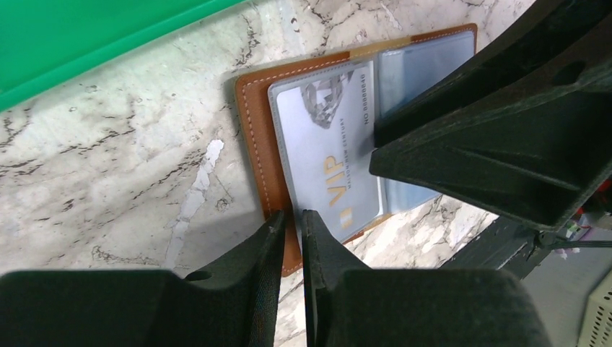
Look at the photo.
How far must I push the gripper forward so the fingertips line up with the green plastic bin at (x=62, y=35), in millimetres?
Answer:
8 mm.
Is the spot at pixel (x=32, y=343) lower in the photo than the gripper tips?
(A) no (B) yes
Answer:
(B)
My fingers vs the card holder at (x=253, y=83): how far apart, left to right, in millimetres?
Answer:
Left 15 mm.
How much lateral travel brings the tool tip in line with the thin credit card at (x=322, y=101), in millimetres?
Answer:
Right 14 mm.
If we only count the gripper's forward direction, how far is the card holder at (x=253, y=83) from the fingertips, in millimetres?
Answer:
27 mm.
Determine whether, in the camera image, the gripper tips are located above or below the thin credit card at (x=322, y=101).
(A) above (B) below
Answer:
(B)
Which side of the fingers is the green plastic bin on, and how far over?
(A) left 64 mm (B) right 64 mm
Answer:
(A)
